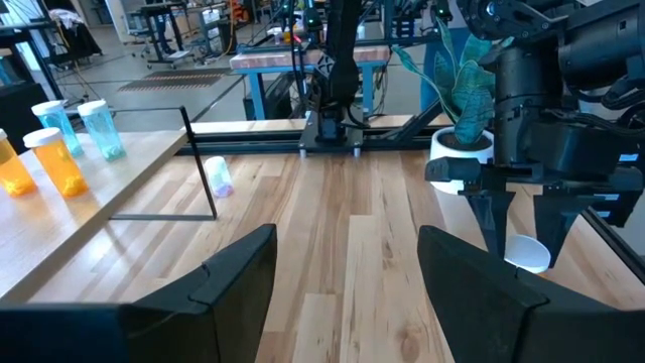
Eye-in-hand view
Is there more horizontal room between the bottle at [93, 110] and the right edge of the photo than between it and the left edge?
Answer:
yes
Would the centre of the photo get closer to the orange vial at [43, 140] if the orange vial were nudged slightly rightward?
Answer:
yes
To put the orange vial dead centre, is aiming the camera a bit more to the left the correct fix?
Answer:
yes
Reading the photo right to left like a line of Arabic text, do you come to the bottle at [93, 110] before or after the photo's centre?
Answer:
after
